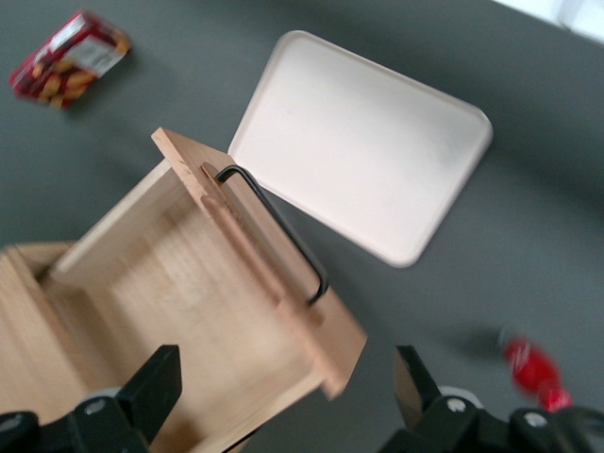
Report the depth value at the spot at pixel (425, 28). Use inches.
about 22.0 inches

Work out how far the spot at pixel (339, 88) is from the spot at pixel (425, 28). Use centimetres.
about 15.7 centimetres

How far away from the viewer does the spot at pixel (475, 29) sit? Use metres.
about 0.541 metres

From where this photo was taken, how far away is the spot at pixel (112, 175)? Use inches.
about 29.0 inches

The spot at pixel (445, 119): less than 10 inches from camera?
no

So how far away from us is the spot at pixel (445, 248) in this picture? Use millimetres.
about 568 millimetres

